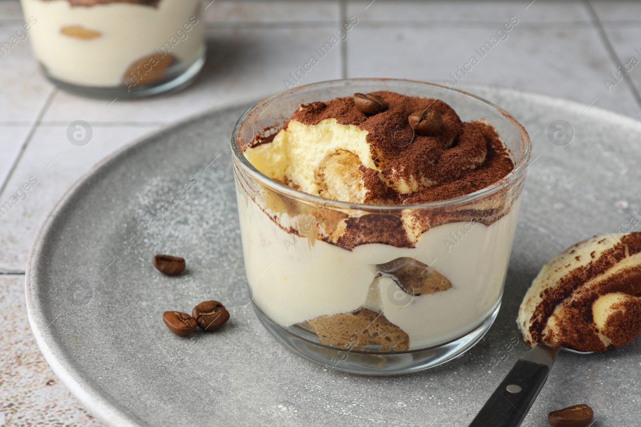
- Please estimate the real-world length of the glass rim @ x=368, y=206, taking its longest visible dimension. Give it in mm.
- The overall length of the glass rim @ x=368, y=206 works out to 90 millimeters.
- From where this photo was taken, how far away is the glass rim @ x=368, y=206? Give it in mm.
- The estimated depth of the glass rim @ x=368, y=206 from the camera is 272 millimeters.
